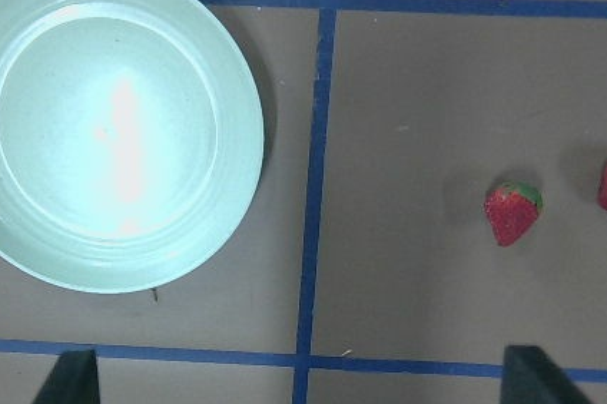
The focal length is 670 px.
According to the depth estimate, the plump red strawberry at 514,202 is 39.5 centimeters from the camera.
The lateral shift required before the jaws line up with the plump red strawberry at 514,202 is 13.9 centimeters to the right.
